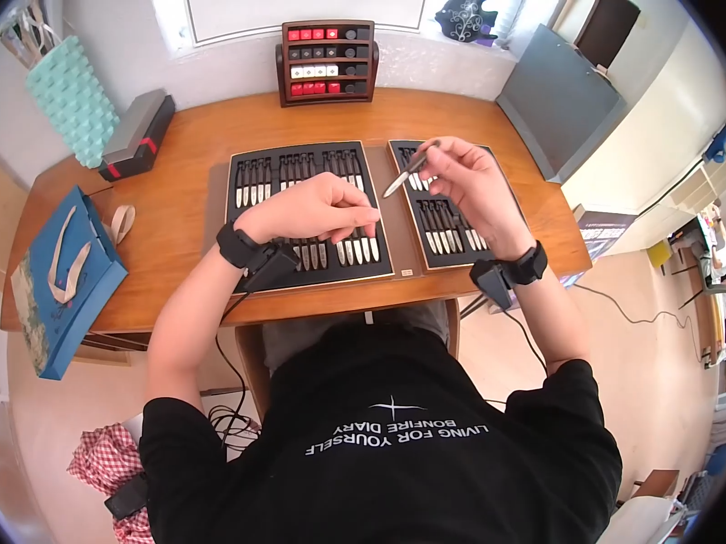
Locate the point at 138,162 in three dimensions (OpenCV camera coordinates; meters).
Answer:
(-0.408, -0.204, 0.359)

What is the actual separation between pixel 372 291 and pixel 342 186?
152 mm

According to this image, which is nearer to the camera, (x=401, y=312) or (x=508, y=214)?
(x=508, y=214)

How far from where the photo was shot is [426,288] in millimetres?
384

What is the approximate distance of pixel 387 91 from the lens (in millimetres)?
556

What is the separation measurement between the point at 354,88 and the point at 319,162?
0.18 m

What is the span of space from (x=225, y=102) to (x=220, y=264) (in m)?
0.46

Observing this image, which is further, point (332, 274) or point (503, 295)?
point (332, 274)

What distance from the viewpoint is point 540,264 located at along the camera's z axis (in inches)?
10.43

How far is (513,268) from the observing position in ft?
0.94

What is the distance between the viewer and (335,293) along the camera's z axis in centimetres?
36.8

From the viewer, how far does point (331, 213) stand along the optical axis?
0.912ft

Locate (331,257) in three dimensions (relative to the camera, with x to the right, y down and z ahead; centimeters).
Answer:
(-4.1, -1.9, 36.8)

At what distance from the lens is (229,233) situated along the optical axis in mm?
260

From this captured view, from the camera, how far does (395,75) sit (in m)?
0.53

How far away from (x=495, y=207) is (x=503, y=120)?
49.7 cm

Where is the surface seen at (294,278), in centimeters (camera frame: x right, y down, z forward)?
(-8.6, 0.9, 34.6)

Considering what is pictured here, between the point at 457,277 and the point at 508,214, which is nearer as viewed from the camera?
the point at 508,214

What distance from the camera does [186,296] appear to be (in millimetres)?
250

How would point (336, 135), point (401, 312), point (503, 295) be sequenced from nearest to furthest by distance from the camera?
point (503, 295) < point (336, 135) < point (401, 312)

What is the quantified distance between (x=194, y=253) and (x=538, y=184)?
0.68 m

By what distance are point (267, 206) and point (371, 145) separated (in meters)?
0.28

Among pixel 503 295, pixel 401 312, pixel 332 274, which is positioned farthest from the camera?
pixel 401 312
